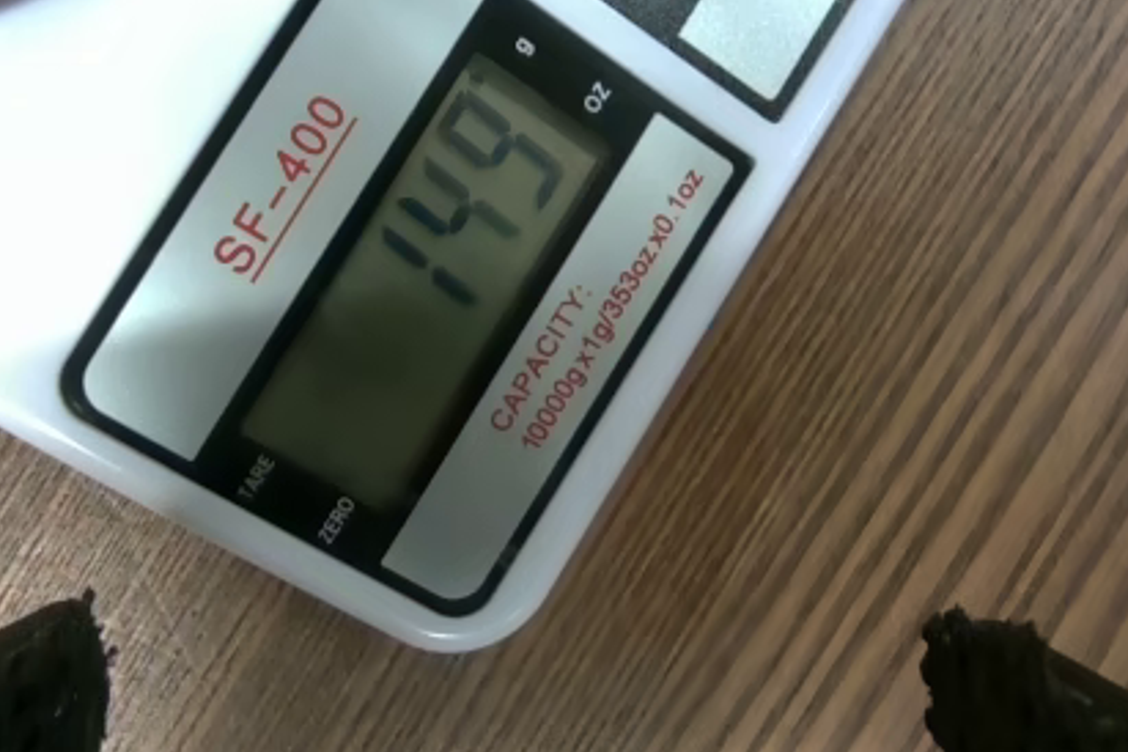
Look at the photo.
Moving sideways, through which edge could the display at pixel (363, 393) leave the frame after the shorter trip: right or left?
left

Is more or less of the display at pixel (363, 393) found on the photo's left half than on its right half?
more

